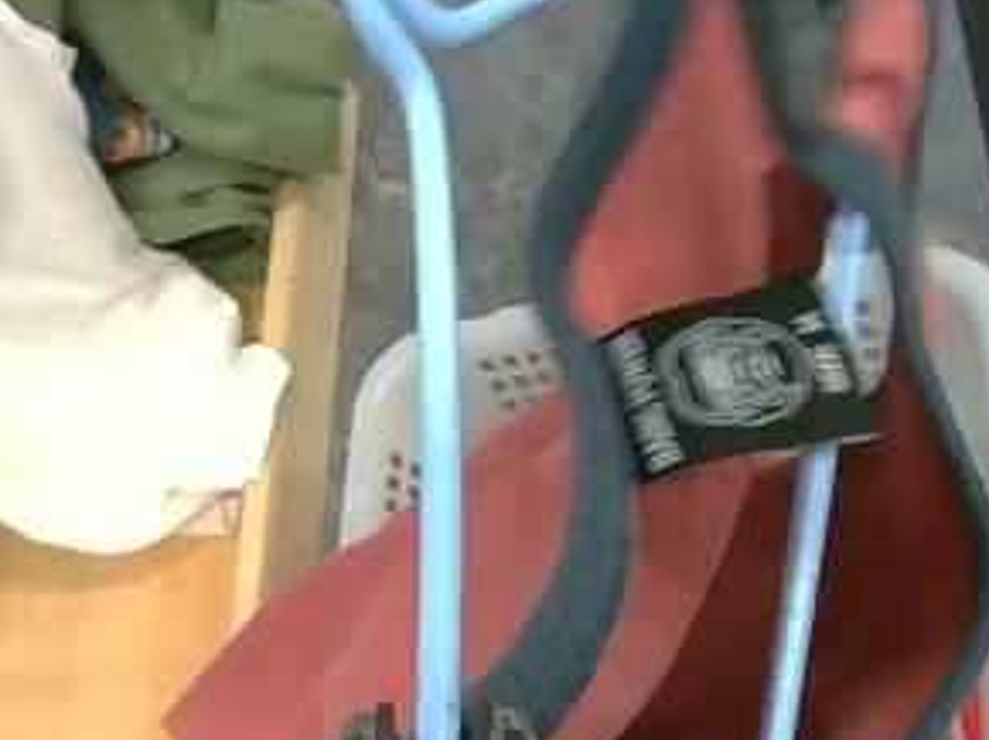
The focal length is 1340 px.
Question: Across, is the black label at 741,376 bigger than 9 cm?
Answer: No.

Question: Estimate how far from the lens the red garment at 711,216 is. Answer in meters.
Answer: 0.244 m.

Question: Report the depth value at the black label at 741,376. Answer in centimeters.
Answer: 23.6 cm.

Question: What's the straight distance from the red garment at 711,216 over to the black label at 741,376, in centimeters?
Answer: 3.2 cm.

